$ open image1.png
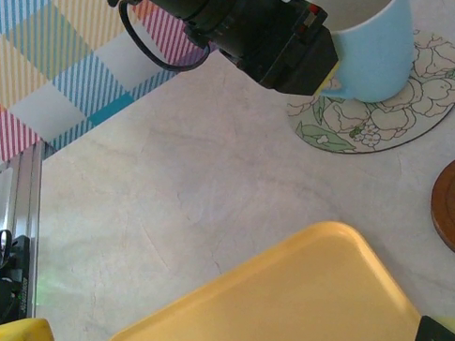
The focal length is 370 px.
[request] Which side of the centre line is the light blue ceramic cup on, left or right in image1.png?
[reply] right
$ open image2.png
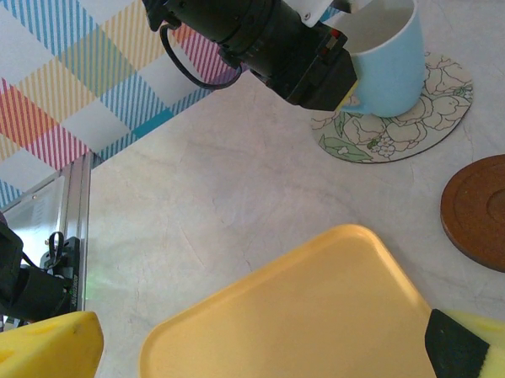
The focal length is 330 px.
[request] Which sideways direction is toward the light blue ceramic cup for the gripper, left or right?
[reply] right
